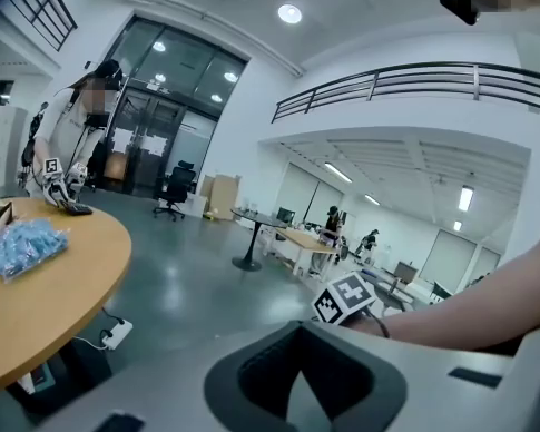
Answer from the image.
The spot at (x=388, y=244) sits 4.21 m from the camera.
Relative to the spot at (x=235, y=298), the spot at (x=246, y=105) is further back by 2.52 m.
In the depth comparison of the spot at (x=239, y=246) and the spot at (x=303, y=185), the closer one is the spot at (x=239, y=246).
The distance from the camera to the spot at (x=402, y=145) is 2.08 m.
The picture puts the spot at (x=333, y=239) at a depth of 3.55 m.
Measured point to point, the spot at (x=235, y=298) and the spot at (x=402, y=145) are 3.16 m apart.
